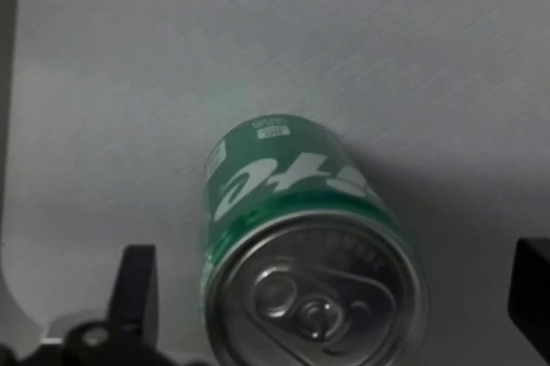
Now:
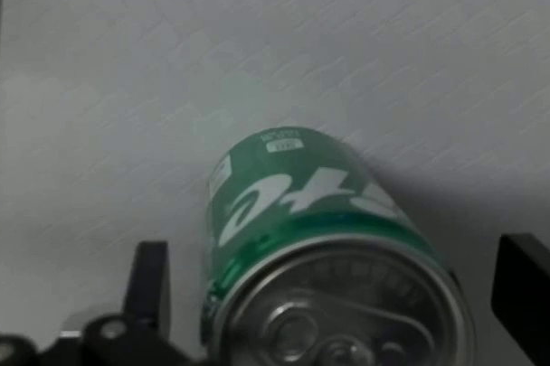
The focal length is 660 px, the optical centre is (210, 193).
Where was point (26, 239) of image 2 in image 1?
[41, 217]
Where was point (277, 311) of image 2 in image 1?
[263, 274]
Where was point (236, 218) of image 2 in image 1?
[229, 196]
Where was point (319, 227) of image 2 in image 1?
[299, 204]
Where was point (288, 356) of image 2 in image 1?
[271, 313]
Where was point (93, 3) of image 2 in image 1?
[101, 2]
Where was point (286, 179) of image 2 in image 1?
[272, 163]
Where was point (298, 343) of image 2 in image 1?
[280, 301]
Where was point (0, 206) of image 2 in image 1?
[17, 186]
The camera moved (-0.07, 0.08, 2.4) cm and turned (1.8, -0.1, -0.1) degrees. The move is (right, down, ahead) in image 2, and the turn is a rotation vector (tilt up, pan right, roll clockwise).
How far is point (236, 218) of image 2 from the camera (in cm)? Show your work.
Match in image 1: (229, 196)
Lens distortion: small
With the camera's turn undone = (229, 196) rotated by (-1.8, 0.1, 0.1) degrees = (230, 217)
Parallax in x = 230 - 236 = -6 px, too small to triangulate
Depth by eye ≈ 15.6 cm
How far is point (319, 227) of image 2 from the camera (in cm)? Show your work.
Match in image 1: (299, 204)
Lens distortion: small
With the camera's turn undone = (299, 204) rotated by (-1.8, 0.1, 0.1) degrees = (300, 225)
Parallax in x = 300 - 319 = -19 px
Pixels from centre = 300 - 210 = 90 px
Depth = (focal length · move right - pixels from centre · move ahead) / parallax = (660 · (-0.07) - 90 · 2.4) / (-19) = (-46.2 - 216) / (-19) = -262.2 / (-19) = 13.8 cm
